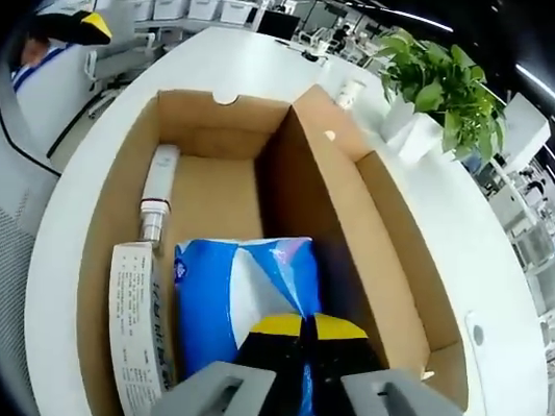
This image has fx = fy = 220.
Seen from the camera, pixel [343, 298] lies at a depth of 4.9in.
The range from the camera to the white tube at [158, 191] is 7.1in.
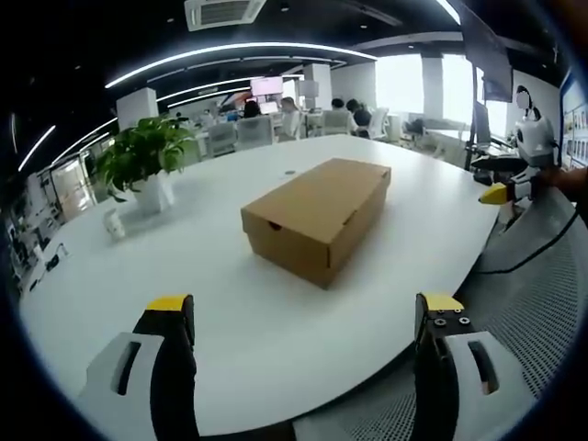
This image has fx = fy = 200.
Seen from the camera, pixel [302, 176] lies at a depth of 15.1in.
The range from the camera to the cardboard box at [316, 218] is 10.1in.
